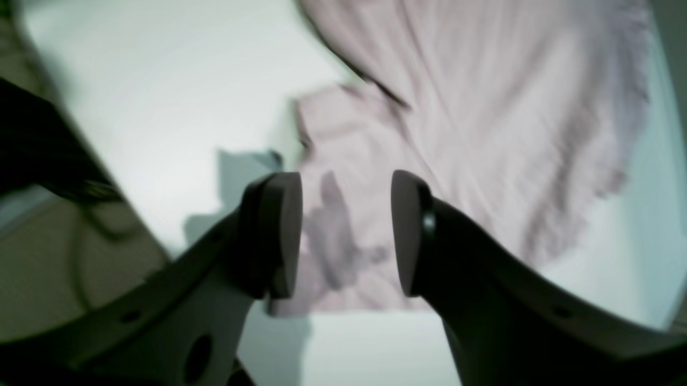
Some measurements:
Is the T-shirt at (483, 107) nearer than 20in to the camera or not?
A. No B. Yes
B.
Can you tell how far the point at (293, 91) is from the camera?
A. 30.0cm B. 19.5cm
B.
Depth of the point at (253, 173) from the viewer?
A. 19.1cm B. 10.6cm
A.
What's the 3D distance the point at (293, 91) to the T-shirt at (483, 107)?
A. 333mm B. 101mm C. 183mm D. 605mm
C.
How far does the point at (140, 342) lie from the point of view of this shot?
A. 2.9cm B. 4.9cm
B.
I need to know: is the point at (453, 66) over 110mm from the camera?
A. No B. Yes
B.
